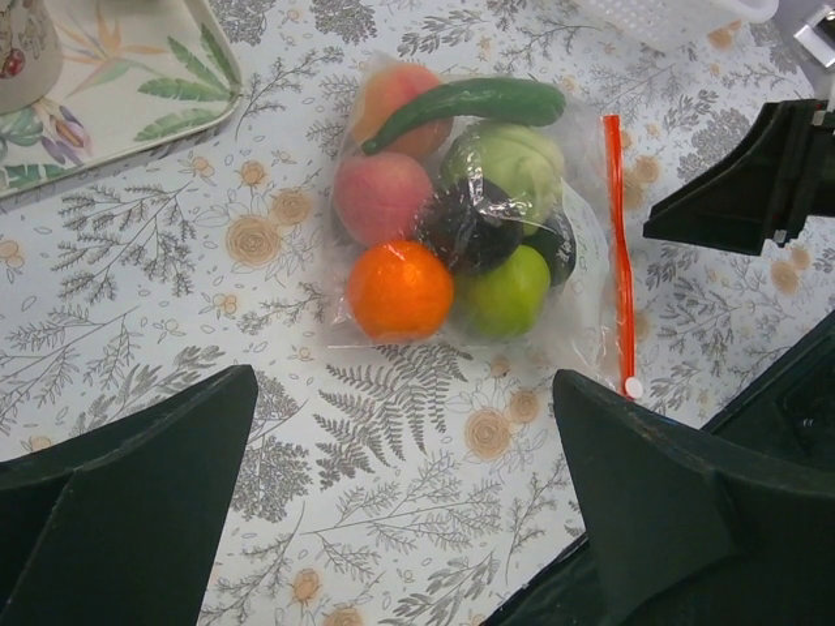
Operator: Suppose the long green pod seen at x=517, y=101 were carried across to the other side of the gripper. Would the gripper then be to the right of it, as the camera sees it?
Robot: Yes
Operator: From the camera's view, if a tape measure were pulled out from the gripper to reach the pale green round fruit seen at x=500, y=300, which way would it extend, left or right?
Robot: Right
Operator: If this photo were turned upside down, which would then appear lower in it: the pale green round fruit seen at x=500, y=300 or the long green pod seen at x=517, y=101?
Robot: The long green pod
